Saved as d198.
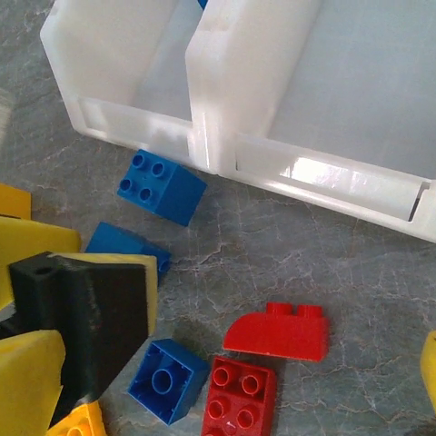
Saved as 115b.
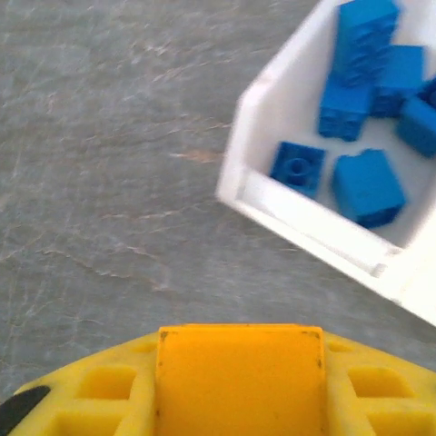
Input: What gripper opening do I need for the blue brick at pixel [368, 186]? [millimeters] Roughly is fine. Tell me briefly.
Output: Best guess: 39 millimetres.
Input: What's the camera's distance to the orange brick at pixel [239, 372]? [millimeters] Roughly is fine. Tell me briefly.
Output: Looks like 66 millimetres.
